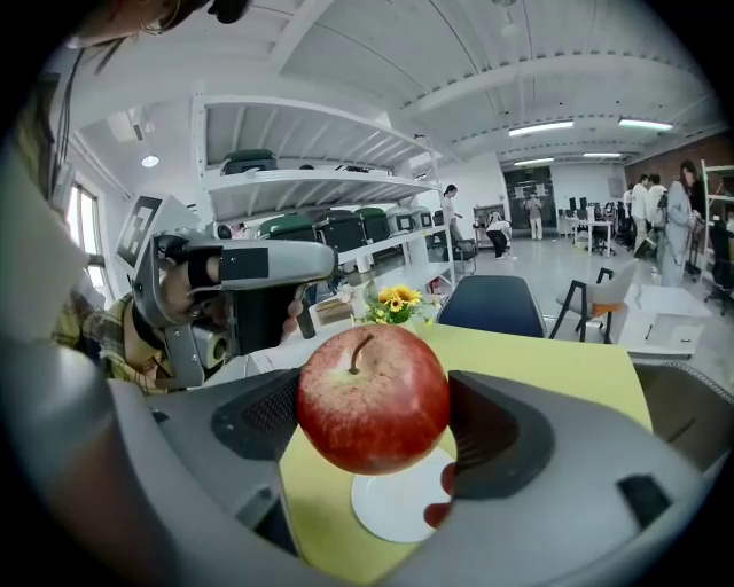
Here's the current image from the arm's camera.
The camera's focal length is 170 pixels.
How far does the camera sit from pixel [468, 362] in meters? 0.362
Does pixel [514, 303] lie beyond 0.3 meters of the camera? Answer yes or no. yes
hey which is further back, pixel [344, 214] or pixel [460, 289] pixel [344, 214]
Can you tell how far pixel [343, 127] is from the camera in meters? 0.924
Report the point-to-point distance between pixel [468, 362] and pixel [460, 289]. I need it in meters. 0.453
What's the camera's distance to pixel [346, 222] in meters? 0.964
